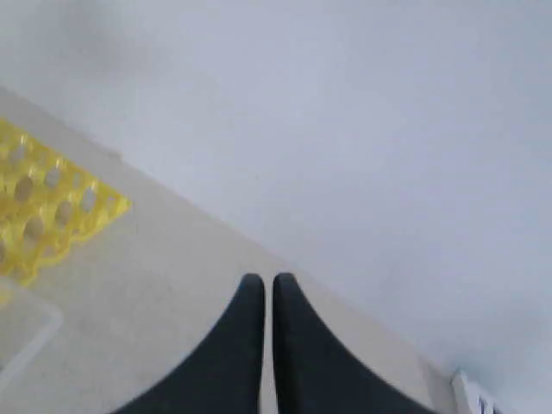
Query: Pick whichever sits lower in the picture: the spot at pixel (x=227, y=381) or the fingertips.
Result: The spot at pixel (x=227, y=381).
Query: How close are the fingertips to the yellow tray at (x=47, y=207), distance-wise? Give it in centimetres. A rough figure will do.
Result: 41 centimetres.
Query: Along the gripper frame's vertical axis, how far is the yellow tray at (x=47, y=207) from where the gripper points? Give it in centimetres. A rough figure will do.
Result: Down 10 centimetres.
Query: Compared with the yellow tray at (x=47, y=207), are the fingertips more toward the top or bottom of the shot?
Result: Bottom.
